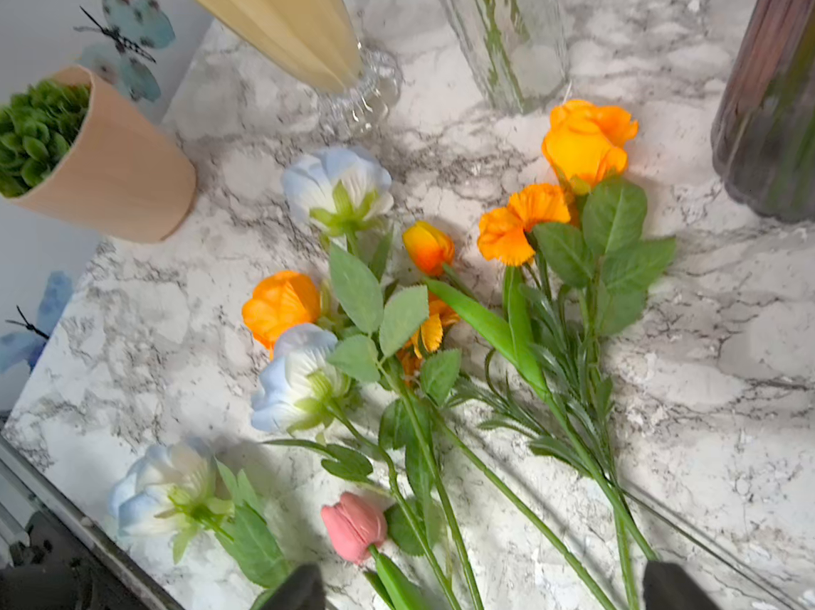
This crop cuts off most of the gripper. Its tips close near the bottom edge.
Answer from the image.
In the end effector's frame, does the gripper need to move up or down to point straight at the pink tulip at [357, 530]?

Down

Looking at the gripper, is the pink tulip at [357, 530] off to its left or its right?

Left

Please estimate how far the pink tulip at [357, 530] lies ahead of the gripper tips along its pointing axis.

~165 millimeters

